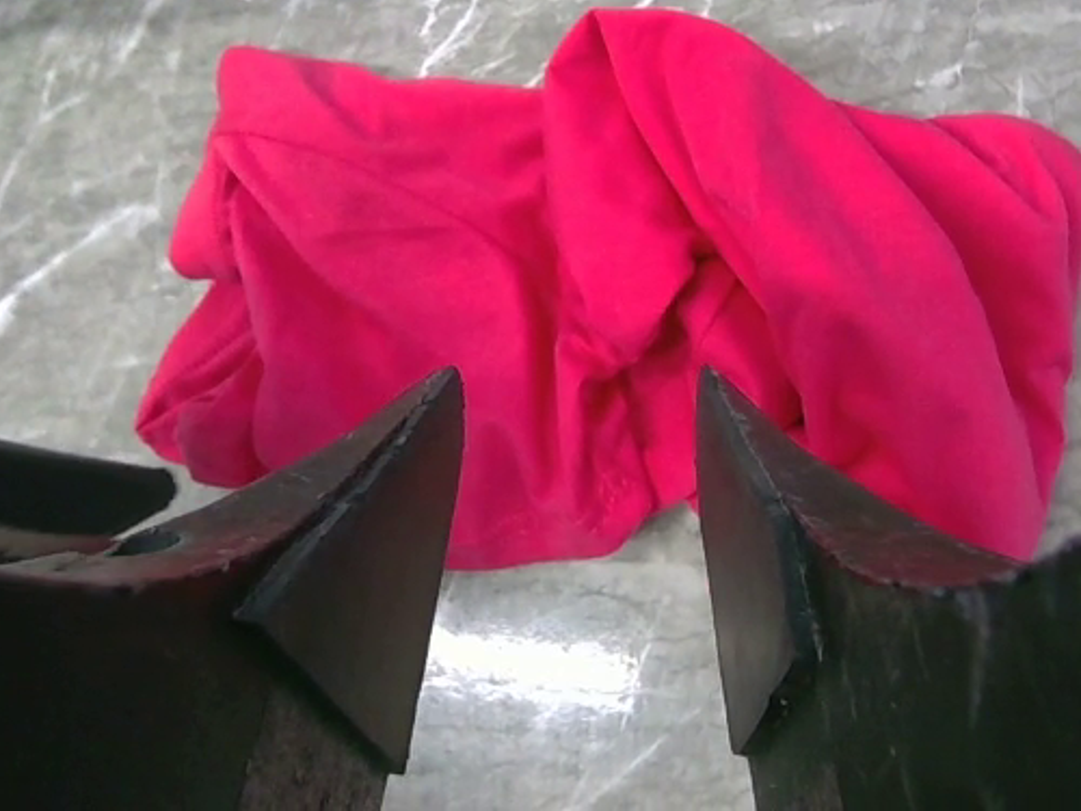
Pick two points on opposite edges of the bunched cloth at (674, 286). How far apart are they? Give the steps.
True span ~ 33.4 cm
Edges: (203, 298), (1080, 277)
Span in the image = sqrt((1080 - 203)**2 + (298 - 277)**2) = 877 px
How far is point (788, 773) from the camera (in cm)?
7.4
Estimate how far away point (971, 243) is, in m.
0.272
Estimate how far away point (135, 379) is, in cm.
36.7
